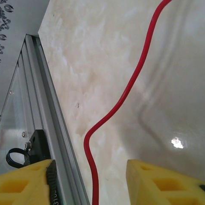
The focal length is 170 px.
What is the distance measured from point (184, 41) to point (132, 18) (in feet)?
0.147

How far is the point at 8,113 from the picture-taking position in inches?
15.46

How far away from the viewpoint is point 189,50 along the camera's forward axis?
8.8 centimetres

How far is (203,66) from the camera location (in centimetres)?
8.2

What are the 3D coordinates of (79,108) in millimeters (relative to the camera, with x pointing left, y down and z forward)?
(22, 6, 160)

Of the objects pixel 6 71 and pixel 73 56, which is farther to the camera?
pixel 6 71

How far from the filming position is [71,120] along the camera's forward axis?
16.8 centimetres

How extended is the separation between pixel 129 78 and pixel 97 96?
1.39 inches

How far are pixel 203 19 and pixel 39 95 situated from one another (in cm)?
22.1

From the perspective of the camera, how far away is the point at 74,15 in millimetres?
183

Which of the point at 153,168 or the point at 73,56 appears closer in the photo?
the point at 153,168

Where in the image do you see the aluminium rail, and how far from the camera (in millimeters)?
(51, 141), 206 millimeters

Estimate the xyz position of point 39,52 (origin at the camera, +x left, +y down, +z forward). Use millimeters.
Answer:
(118, -93, 305)

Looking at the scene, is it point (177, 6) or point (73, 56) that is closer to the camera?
point (177, 6)

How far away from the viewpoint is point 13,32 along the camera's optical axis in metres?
0.321

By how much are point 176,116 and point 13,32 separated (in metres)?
0.348

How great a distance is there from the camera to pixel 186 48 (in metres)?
0.089

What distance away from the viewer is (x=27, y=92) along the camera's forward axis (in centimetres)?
29.9
